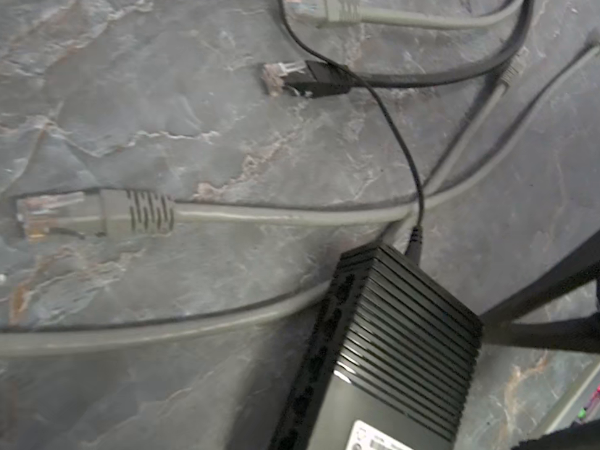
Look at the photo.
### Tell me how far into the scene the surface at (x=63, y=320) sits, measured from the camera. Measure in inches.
5.0 in.

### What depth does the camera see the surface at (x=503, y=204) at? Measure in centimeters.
26.3 cm.

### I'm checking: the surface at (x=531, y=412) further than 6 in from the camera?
Yep.

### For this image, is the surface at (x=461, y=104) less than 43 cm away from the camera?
Yep.

